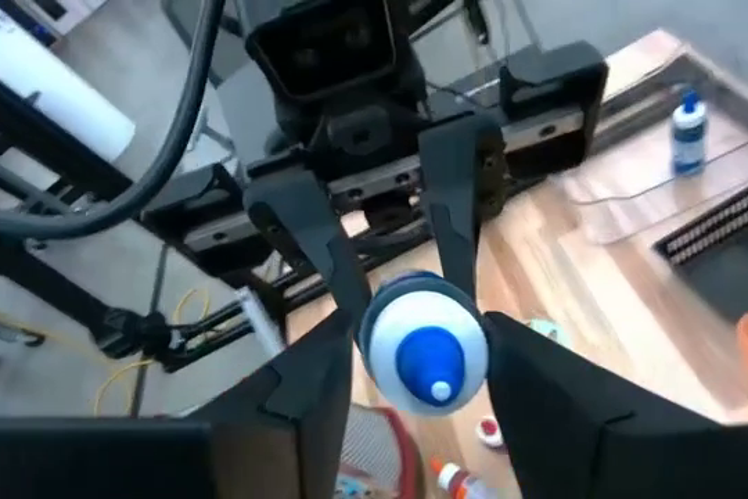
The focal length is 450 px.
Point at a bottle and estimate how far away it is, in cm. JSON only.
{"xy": [690, 115], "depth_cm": 53.7}
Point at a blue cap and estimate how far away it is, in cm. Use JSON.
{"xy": [428, 351], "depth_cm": 9.6}
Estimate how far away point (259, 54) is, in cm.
15.4
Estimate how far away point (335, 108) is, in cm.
17.3
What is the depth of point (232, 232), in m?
0.194
